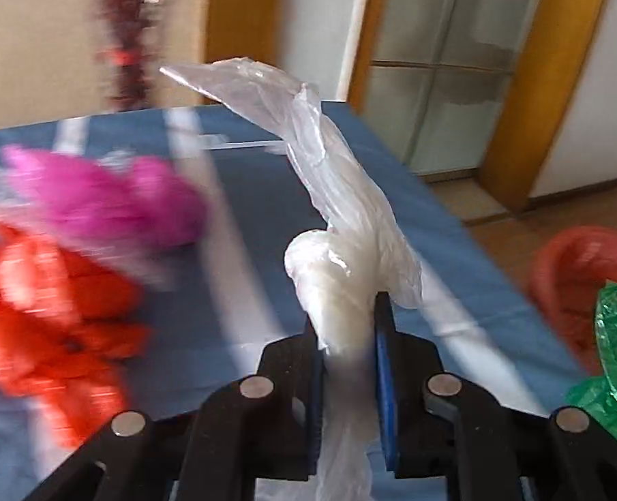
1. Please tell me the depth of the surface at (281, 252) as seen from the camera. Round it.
About 31 cm
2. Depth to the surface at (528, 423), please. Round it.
About 7 cm
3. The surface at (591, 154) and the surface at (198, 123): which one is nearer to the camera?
The surface at (198, 123)
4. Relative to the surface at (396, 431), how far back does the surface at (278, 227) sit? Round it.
About 26 cm
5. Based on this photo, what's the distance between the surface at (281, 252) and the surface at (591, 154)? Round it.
About 201 cm
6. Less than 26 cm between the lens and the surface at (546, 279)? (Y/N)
N
